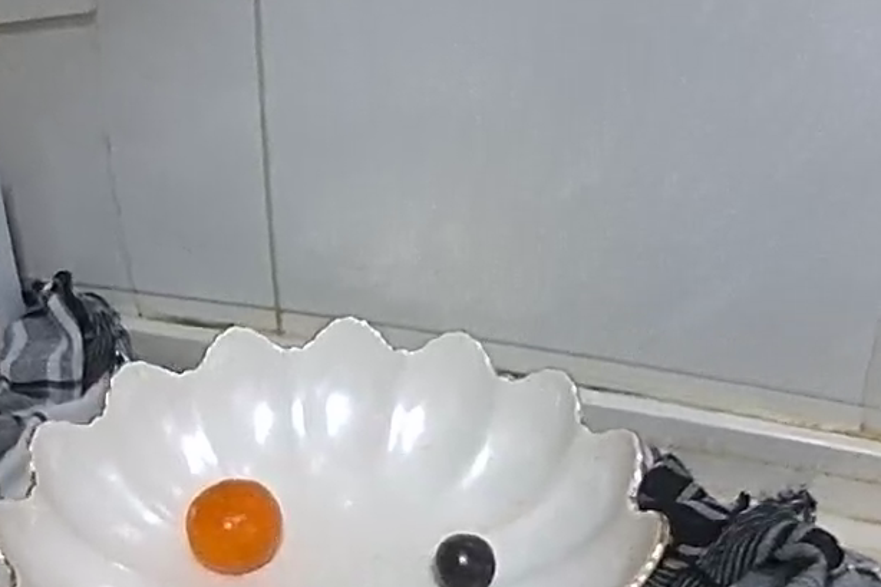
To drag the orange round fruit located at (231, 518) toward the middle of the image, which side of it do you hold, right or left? right
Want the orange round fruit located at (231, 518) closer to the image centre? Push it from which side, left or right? left
